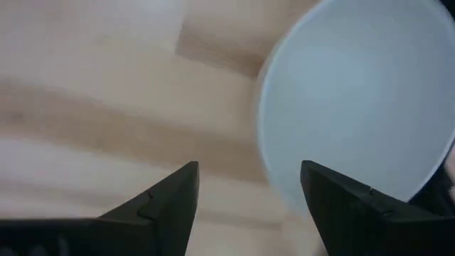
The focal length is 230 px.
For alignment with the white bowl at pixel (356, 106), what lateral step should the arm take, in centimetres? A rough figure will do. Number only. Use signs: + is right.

10

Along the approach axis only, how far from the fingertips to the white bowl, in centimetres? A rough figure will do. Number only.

10

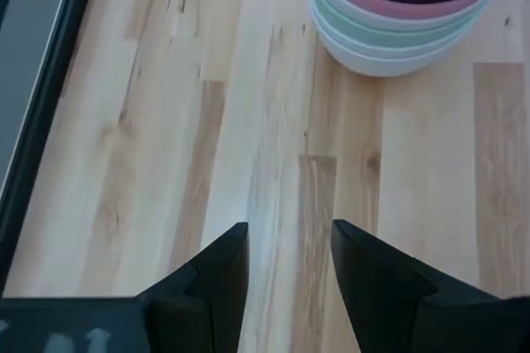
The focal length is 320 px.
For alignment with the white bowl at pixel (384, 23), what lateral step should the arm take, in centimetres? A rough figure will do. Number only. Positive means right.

8

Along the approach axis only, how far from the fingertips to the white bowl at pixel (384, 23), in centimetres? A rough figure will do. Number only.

17

